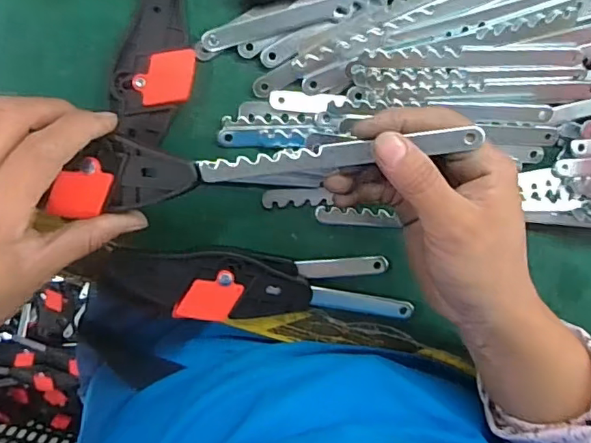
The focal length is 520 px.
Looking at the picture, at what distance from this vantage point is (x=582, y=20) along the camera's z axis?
327 millimetres

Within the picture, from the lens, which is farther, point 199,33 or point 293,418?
point 199,33

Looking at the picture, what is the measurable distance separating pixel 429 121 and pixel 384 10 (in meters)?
0.099

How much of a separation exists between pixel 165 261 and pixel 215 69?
4.97 inches

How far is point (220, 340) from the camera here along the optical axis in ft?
1.282

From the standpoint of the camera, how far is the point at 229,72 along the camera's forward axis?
337 mm

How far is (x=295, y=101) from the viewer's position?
34.1cm

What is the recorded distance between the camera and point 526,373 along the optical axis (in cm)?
28.8

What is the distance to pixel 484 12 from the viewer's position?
32.4 cm

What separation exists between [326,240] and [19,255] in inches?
7.46

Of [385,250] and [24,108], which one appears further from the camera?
[385,250]

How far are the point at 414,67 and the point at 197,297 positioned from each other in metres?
0.200

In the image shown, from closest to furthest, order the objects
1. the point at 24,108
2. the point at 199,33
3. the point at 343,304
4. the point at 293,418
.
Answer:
the point at 24,108, the point at 293,418, the point at 199,33, the point at 343,304

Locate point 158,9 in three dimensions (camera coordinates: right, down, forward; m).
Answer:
(-0.083, -0.130, 0.322)

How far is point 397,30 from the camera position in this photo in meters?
0.326

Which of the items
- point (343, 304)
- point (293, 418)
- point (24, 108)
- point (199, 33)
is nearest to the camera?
point (24, 108)

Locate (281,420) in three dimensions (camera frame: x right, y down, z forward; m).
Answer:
(-0.008, 0.114, 0.296)

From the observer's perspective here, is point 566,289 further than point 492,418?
Yes

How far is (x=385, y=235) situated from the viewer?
1.190 ft

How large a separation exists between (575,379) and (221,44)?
289 mm

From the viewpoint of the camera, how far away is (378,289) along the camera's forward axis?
369 millimetres

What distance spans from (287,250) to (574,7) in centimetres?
24.0

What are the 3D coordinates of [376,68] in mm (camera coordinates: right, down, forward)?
(51, -96, 325)
